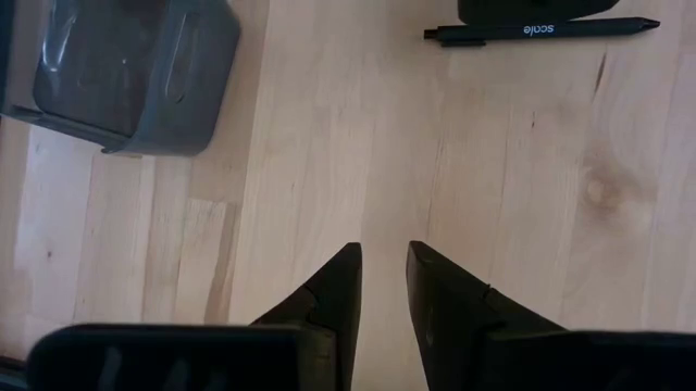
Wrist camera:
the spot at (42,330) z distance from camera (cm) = 30.0
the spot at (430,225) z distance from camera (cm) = 24.6
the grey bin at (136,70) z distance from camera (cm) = 28.6
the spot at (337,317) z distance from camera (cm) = 6.2
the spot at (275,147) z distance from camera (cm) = 26.6
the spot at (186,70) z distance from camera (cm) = 21.8
